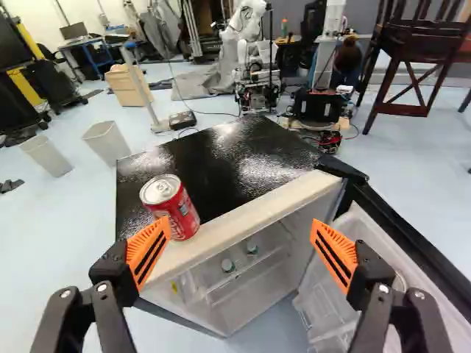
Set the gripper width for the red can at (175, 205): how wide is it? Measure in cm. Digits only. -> 6
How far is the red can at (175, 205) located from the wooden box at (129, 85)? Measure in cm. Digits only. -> 356
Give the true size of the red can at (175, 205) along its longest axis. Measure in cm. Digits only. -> 12
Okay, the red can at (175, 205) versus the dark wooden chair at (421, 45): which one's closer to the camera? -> red can
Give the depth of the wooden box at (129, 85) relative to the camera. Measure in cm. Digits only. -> 287
